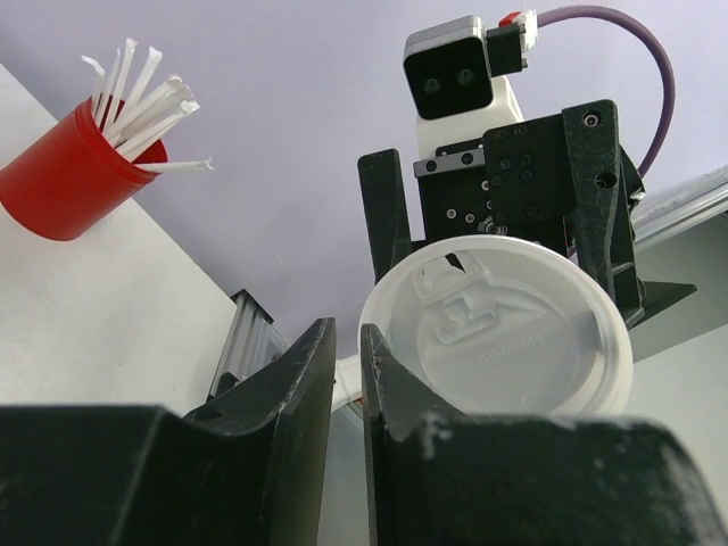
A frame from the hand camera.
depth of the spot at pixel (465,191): 24.7 cm
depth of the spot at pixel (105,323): 53.4 cm
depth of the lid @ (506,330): 15.4 cm
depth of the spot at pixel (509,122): 23.9 cm
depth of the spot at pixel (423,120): 25.5 cm
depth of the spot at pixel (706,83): 69.5 cm
